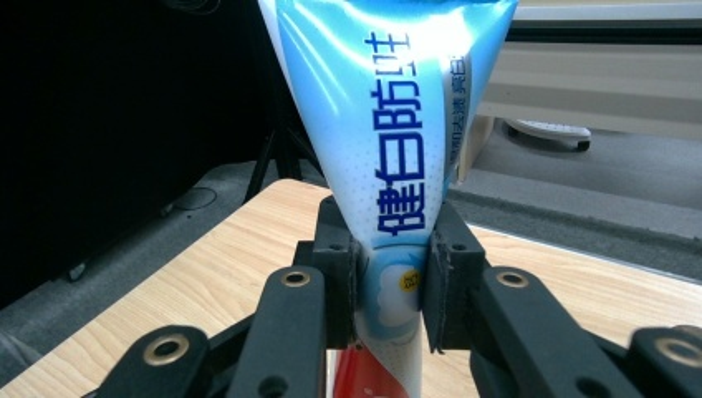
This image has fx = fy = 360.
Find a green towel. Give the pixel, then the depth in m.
Not visible.
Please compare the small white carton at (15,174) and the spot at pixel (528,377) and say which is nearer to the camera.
Small white carton not found.
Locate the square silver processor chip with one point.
Not in view.
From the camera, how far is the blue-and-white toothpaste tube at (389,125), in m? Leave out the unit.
0.073
